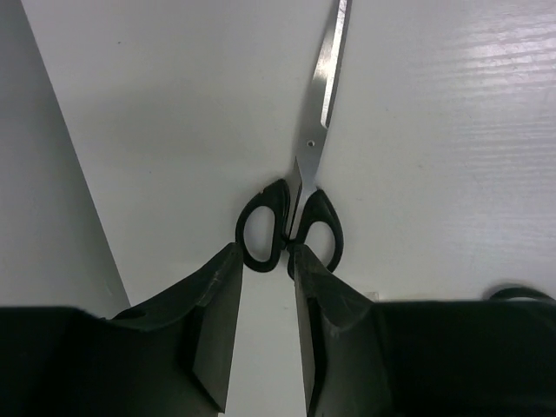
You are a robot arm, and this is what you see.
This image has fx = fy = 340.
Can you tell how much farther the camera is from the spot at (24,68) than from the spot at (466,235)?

Around 8.4 cm.

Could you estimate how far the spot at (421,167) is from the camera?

Around 17.3 cm.

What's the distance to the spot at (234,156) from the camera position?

Around 19.4 cm.

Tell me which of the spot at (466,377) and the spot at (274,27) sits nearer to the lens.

The spot at (466,377).

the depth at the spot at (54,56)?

Around 19.4 cm.

